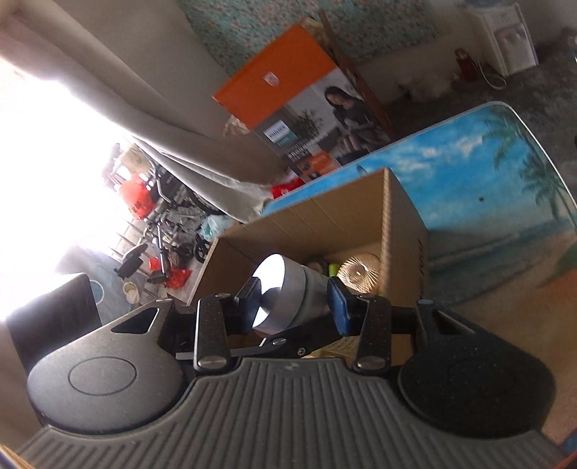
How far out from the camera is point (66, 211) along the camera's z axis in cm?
176.7

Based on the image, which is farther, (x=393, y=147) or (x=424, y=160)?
(x=393, y=147)

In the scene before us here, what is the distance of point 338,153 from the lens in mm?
1121

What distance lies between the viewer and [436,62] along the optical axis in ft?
3.955

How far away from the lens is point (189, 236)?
2.001m

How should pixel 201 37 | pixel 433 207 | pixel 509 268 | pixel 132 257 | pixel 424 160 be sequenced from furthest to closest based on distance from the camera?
1. pixel 132 257
2. pixel 201 37
3. pixel 424 160
4. pixel 433 207
5. pixel 509 268

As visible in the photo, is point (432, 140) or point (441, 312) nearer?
point (441, 312)

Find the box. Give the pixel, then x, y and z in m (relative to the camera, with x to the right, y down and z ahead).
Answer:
(324, 224), at (0.043, 0.006, 0.354)

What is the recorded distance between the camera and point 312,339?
0.142 meters

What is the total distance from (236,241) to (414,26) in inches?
58.75

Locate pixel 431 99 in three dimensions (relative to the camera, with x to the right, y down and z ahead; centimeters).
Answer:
(78.6, -67.4, 126.2)

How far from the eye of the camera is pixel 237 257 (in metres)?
0.471

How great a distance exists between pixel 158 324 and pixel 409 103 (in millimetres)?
1664

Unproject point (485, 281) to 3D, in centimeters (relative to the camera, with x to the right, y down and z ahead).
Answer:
(19.9, 6.3, 22.0)

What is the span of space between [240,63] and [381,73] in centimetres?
90.2

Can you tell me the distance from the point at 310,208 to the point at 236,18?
5.194 feet

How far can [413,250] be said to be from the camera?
0.246m

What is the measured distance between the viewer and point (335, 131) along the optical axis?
104.5 centimetres
